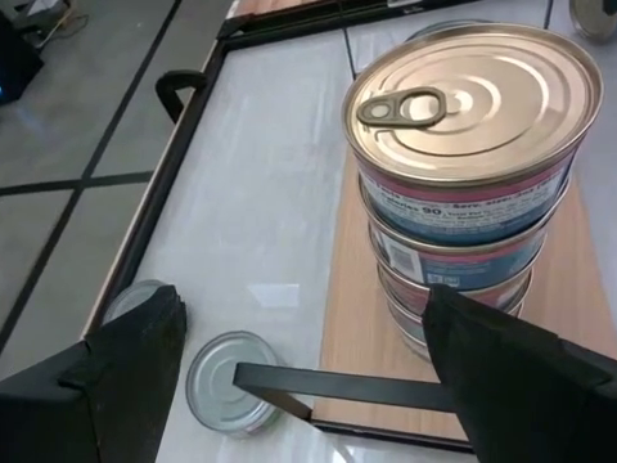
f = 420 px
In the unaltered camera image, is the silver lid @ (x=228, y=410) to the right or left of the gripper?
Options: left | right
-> left
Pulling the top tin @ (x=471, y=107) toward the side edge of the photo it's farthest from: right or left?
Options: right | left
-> left
